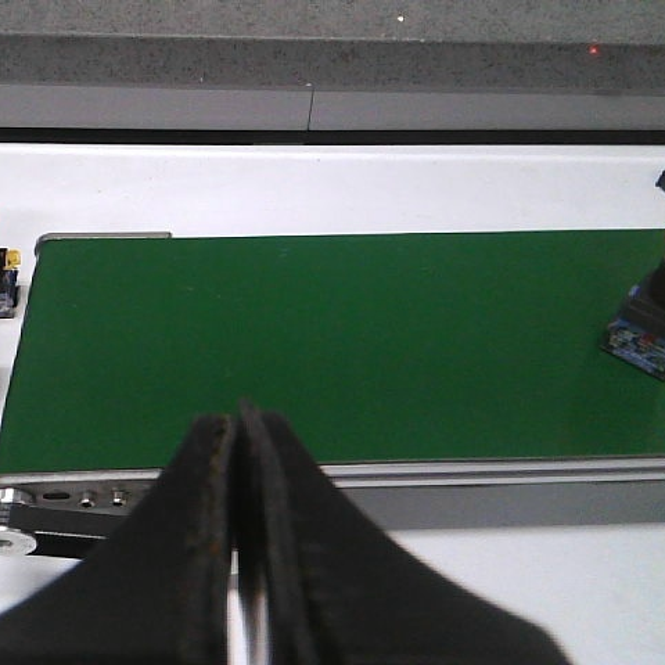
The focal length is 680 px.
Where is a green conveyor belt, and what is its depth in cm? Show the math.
Pixel: (435, 345)
Endpoints: (16, 357), (599, 339)
Size in the image = sqrt((599 - 16)**2 + (357 - 339)**2) = 583 px
Actual size ~ 29.8 cm
Distance = focal length * actual size / size in the image = 680 * 29.8 / 583 = 34.8 cm
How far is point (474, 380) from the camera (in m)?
0.336
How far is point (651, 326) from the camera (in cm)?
32.3
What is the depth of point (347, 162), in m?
0.562
